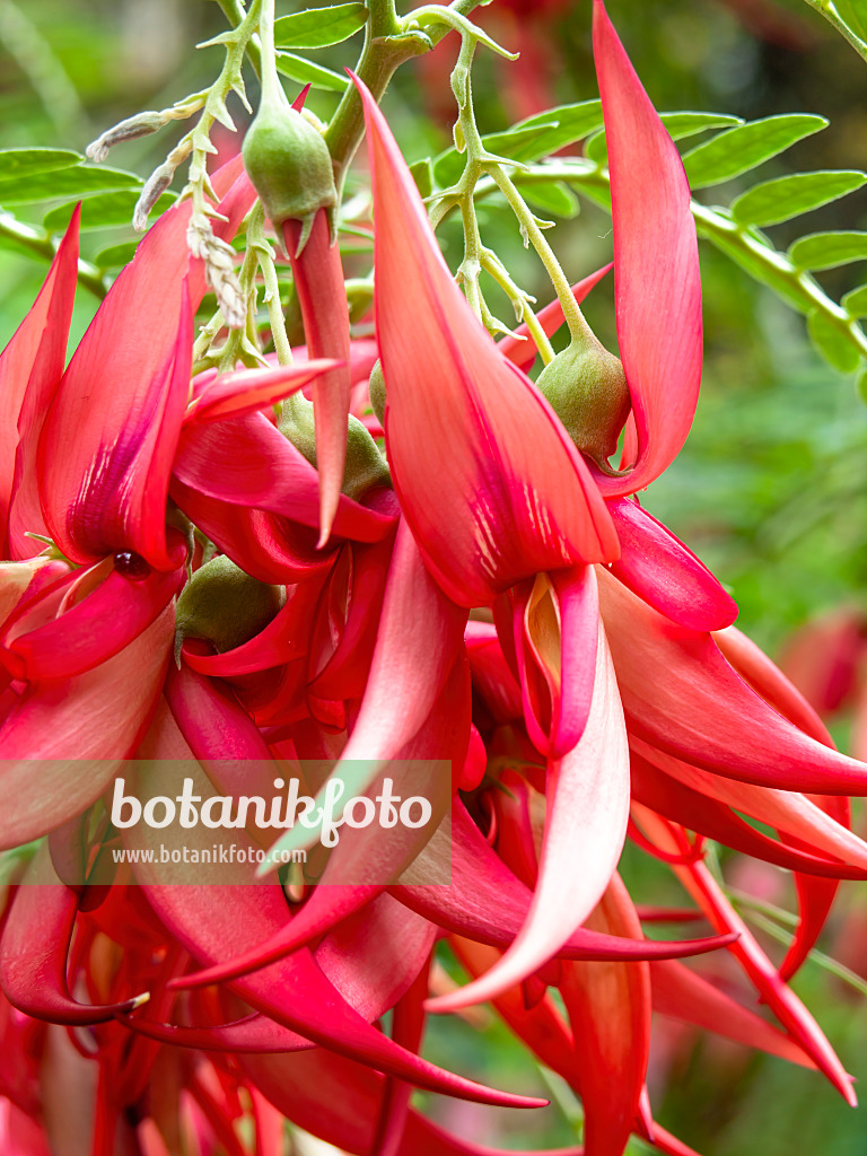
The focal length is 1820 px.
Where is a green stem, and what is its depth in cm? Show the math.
Location: (544, 254)
Edges: (496, 164), (588, 340)
Apparent size = √((588 − 496)² + (340 − 164)²) = 199 px
True size ≈ 2.5 cm
Depth = focal length × true size ÷ apparent size = 1820 × 2.5 ÷ 199 = 22.9 cm
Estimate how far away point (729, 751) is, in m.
0.20
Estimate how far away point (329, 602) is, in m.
0.21
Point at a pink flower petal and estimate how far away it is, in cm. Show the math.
Location: (465, 418)
Edges: (358, 85), (530, 575)
Apparent size = √((530 − 358)² + (575 − 85)²) = 519 px
True size ≈ 5.5 cm
Depth = focal length × true size ÷ apparent size = 1820 × 5.5 ÷ 519 = 19.3 cm
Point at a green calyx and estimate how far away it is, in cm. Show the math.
Location: (289, 165)
Edges: (269, 101), (303, 246)
Apparent size = √((303 − 269)² + (246 − 101)²) = 149 px
True size ≈ 1.6 cm
Depth = focal length × true size ÷ apparent size = 1820 × 1.6 ÷ 149 = 19.5 cm
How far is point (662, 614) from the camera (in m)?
0.21
